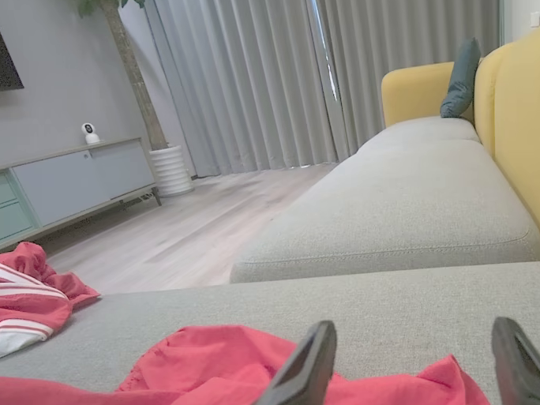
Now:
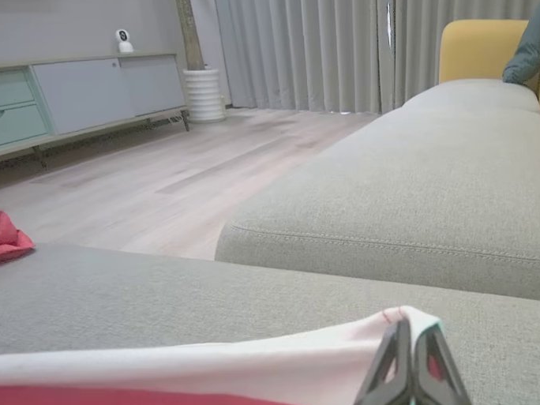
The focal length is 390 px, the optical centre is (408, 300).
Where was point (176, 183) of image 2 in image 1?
[161, 252]
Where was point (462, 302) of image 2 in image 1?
[416, 271]
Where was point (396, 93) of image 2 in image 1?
[349, 142]
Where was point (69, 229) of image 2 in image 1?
hidden
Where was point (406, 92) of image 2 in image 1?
[358, 140]
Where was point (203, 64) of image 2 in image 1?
[165, 143]
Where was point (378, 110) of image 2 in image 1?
[335, 159]
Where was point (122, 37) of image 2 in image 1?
[88, 130]
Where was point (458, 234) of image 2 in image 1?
[413, 237]
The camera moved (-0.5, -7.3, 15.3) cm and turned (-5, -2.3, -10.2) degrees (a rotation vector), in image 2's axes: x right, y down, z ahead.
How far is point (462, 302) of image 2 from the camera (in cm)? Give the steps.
In image 1: (416, 271)
Lens distortion: small
With the camera's turn undone = (416, 271) rotated by (5, 2.3, 10.2) degrees = (440, 240)
Disparity in y = 240 - 302 = -62 px
Pixels from centre = 240 - 300 = -60 px
Depth = (focal length × move down - pixels from centre × move ahead) / disparity = (390 × (-7.3) - (-60) × 15.3) / (-62) = (-2847 - (-918)) / (-62) = -1929 / (-62) = 31.1 cm
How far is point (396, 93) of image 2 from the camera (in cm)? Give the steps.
In image 1: (349, 142)
Lens distortion: small
With the camera's turn undone = (349, 142) rotated by (5, 2.3, 10.2) degrees = (396, 95)
Disparity in y = 95 - 93 = 2 px, too small to triangulate
Depth by eye ≈ 340.7 cm
